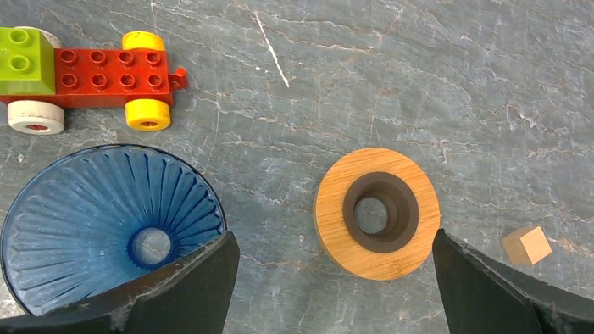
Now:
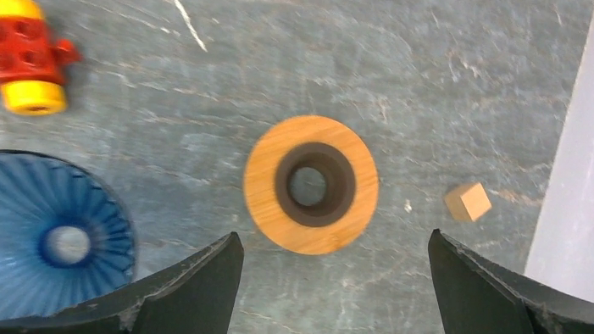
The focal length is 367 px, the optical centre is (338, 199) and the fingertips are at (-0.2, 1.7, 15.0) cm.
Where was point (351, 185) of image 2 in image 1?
[414, 216]
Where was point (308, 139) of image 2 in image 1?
[376, 169]
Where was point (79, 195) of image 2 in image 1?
[180, 193]
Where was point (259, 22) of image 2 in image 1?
[337, 66]
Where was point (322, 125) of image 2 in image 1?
[389, 157]
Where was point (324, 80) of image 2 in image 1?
[390, 120]
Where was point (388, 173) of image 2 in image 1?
[447, 211]
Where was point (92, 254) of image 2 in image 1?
[170, 258]
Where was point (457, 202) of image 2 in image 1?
[515, 244]
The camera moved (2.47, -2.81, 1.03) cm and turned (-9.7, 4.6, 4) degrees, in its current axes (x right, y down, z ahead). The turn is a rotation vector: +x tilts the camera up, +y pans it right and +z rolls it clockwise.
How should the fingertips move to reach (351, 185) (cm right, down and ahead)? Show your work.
In image 1: (414, 216)
Lens distortion: small
Corrected for the turn = (414, 216) rotated by (9.7, -4.6, -4) degrees = (383, 150)
Shift in y = 150 − 185 = -35 px
Pixels from centre = 150 − 199 = -49 px
Depth = (focal length × move down − pixels from centre × move ahead) ÷ shift = (367 × (-2.81) − (-49) × 1.03) ÷ (-35) = (-1031.27 − (-50.47)) ÷ (-35) = -980.8 ÷ (-35) = 28.0 cm
Right of the camera = (x − centre x) × depth ÷ focal length = (351 − 338) × 28.0 ÷ 367 = 1.0 cm
Down from the camera = (y − centre y) × depth ÷ focal length = (185 − 199) × 28.0 ÷ 367 = -1.1 cm
Offset = (right, down, depth) − fingertips = (1.0, -1.1, 28.0) − (-0.2, 1.7, 15.0) = (1.2, -2.8, 13.0) cm
If I closed now, would that point be between the fingertips? no
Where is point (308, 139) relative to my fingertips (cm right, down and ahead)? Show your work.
In image 1: (376, 169)
Lens distortion: small
Corrected for the turn = (376, 169) rotated by (9.7, -4.6, -4) degrees = (343, 104)
Shift in x = 343 − 308 = 35 px
Pixels from centre = 343 − 338 = 5 px
Depth = (focal length × move right − pixels from centre × move ahead) ÷ shift = (367 × 2.47 − 5 × 1.03) ÷ 35 = (906.49 − 5.15) ÷ 35 = 901.34 ÷ 35 = 25.8 cm
Right of the camera = (x − centre x) × depth ÷ focal length = (308 − 338) × 25.8 ÷ 367 = -2.1 cm
Down from the camera = (y − centre y) × depth ÷ focal length = (139 − 199) × 25.8 ÷ 367 = -4.2 cm
Offset = (right, down, depth) − fingertips = (-2.1, -4.2, 25.8) − (-0.2, 1.7, 15.0) = (-1.9, -5.9, 10.8) cm
If I closed now, would that point be between the fingertips? no
